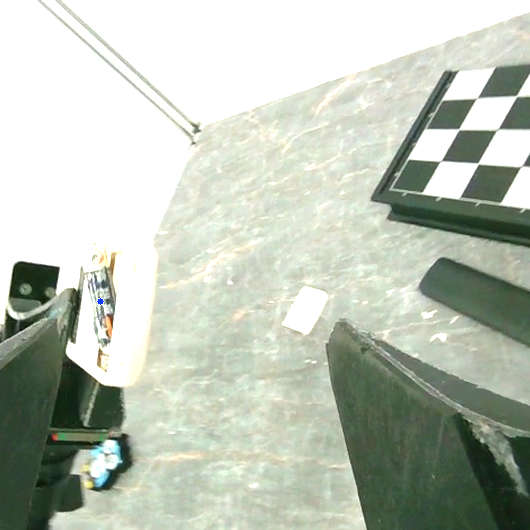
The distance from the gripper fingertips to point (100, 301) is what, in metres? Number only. 0.049
